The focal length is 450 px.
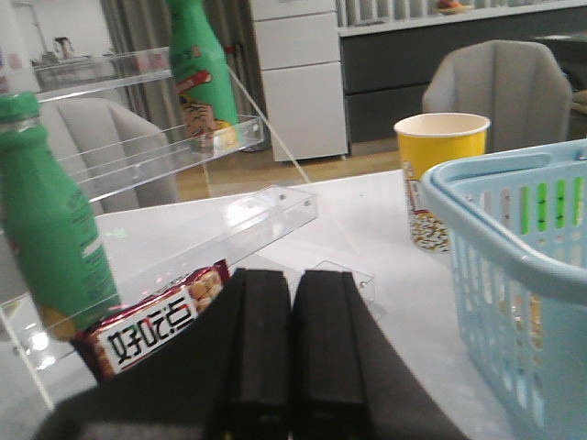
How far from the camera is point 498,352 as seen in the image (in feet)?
1.209

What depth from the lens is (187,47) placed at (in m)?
0.489

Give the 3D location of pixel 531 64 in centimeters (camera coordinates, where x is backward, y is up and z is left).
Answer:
(-148.3, 44.2, -77.6)

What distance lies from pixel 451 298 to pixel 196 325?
1.664 feet

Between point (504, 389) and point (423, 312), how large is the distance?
152 millimetres

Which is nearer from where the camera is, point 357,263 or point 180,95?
point 180,95

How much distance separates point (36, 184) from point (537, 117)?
1560 mm

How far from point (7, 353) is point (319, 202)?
21.12 inches

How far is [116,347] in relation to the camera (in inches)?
13.85

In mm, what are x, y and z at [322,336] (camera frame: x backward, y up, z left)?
(-84, -26, -5)

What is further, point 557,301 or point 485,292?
point 485,292

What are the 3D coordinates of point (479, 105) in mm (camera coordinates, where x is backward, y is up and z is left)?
(-1660, 344, -678)

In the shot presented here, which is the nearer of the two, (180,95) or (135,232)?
(180,95)

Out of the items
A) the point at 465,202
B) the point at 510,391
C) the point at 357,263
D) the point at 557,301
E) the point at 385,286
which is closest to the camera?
the point at 557,301

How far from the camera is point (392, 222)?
0.746 metres

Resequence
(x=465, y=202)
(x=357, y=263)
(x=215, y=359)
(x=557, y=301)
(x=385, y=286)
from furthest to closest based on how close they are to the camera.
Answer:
(x=357, y=263) → (x=385, y=286) → (x=465, y=202) → (x=557, y=301) → (x=215, y=359)

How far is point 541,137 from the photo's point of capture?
1512 mm

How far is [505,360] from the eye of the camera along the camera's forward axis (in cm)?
35.9

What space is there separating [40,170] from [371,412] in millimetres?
347

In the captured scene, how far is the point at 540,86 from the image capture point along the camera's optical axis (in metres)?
1.474

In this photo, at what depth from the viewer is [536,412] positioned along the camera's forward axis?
33.1cm

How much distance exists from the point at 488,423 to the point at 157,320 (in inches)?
11.25

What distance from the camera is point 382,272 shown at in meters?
0.608
